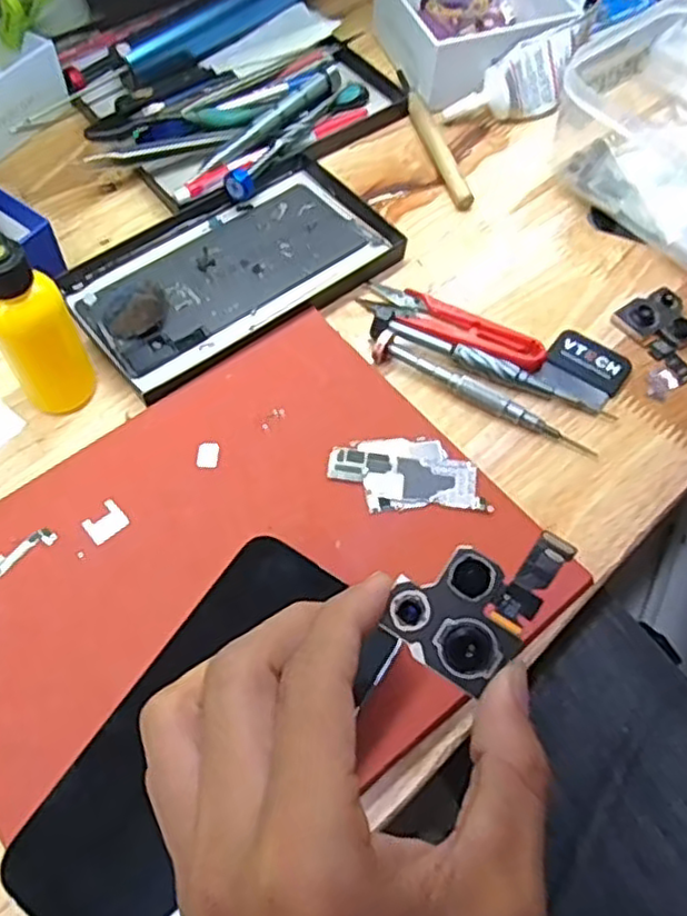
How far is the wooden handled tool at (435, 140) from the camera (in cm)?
46.6
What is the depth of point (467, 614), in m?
0.21
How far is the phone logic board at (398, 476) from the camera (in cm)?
33.9
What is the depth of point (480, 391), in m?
0.35
